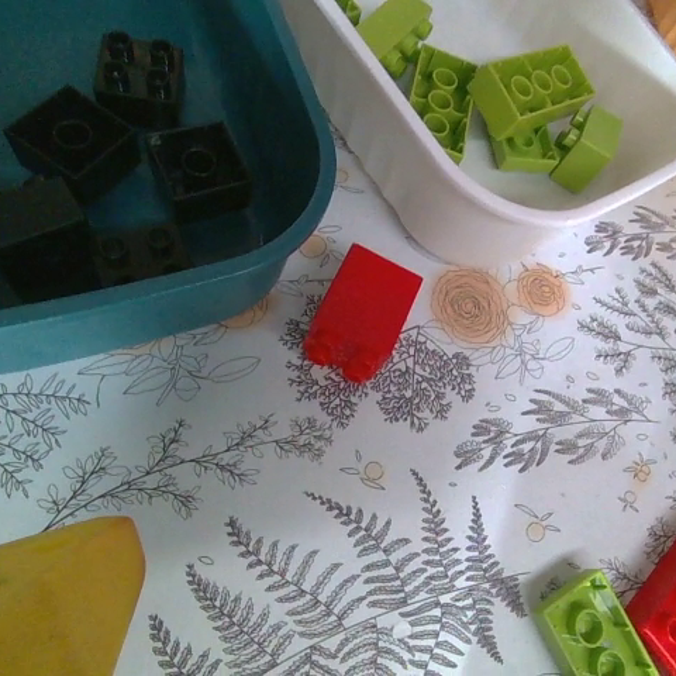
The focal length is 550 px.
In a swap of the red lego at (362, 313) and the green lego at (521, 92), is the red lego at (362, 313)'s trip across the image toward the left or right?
right
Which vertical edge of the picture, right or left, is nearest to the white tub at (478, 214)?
right
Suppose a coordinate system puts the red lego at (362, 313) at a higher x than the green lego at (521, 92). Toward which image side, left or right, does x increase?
left
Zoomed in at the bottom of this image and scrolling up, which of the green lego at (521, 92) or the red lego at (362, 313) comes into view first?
the red lego
